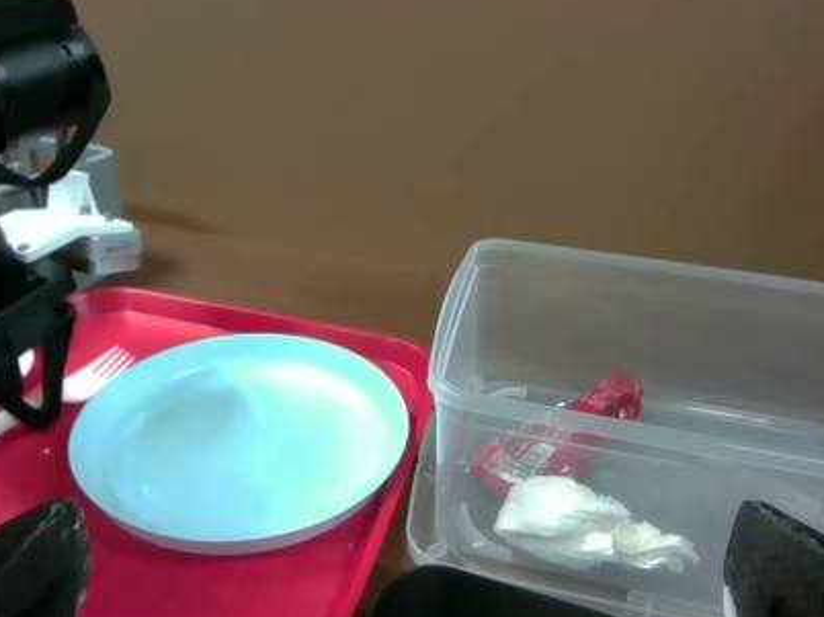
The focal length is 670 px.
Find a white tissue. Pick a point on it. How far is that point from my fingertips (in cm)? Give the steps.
Where the fingertips would meet: pixel (406, 530), depth ≈ 9.5 cm
White tissue: pixel (562, 523), depth ≈ 29.5 cm
Forward = object depth − fingertip depth = 29.5 − 9.5 = 20.0 cm
Right of the fingertips ≈ 6.9 cm
Down from the fingertips ≈ 7.1 cm
Distance = √(forward² + right² + down²) = √(20.0² + 6.9² + 7.1²) = 22.3 cm
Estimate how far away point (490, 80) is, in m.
0.56
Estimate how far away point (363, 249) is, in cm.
66.0
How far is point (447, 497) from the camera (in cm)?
31.7
